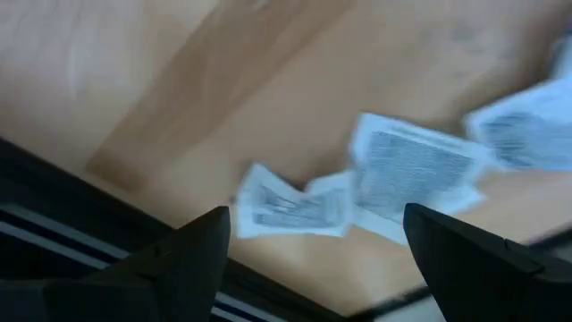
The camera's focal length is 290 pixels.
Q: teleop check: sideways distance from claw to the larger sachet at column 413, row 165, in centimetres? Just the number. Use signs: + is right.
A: +3.8
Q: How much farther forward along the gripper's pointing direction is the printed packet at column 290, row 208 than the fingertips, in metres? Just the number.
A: 0.011
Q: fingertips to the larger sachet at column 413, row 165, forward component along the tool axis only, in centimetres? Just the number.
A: 0.7
